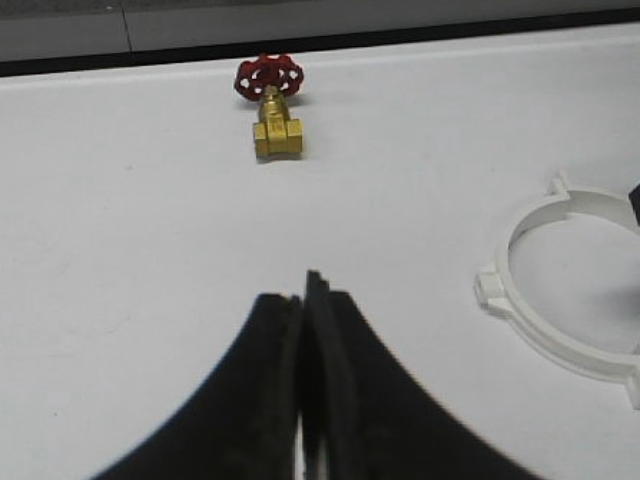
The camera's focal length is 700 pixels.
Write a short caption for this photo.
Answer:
Brass valve and white ring on a table
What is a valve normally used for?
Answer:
It is used to control or shut off the flow of a fluid through a pipe.
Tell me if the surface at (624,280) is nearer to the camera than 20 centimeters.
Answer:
no
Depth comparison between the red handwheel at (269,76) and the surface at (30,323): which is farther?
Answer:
red handwheel at (269,76)
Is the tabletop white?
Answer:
Yes, the tabletop is white.
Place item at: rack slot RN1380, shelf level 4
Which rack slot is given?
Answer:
RN1380
